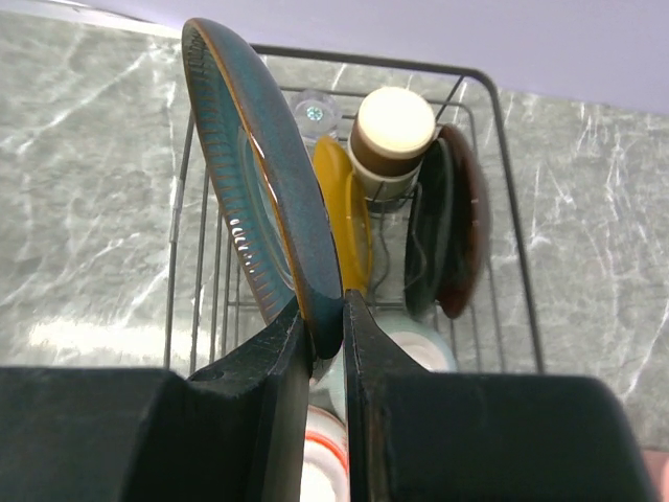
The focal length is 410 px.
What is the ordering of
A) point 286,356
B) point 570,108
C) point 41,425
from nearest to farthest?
1. point 41,425
2. point 286,356
3. point 570,108

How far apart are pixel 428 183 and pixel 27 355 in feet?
1.19

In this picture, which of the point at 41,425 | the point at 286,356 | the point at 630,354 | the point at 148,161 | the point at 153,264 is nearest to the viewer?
the point at 41,425

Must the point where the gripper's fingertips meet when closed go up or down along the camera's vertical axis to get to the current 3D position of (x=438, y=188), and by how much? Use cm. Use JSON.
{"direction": "up", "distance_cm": 6.4}

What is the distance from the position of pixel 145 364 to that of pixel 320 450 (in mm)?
170

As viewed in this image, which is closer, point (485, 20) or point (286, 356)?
point (286, 356)

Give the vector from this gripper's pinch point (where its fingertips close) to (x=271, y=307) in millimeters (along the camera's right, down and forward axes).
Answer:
(-30, 11, 54)

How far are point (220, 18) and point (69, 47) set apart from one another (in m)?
0.16

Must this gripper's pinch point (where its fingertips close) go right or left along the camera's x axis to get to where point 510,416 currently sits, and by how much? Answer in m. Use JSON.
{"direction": "right", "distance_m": 0.018}

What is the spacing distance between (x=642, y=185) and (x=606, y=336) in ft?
0.67

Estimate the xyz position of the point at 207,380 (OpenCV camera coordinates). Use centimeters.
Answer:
(-2.3, 2.3, 7.0)

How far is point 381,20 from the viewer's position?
43.3cm

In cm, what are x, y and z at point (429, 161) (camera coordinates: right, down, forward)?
(7.3, -7.3, 34.6)

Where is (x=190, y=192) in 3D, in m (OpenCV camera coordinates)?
(-0.148, -0.055, 0.401)

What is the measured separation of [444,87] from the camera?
49.2 cm

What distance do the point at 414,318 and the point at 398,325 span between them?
0.069 feet

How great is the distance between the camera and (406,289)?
1.238ft

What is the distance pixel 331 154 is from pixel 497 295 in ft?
0.77

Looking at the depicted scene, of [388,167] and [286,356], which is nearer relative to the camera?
[286,356]

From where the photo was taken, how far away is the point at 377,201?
0.40 metres

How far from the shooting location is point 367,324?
106 mm

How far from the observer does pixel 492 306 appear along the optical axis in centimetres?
42.1

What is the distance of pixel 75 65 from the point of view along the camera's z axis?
1.373 feet

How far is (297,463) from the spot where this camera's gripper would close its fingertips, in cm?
5.9

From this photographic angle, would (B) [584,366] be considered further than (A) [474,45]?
No

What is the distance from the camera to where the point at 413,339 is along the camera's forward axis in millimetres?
322

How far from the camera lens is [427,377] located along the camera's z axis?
0.03 m
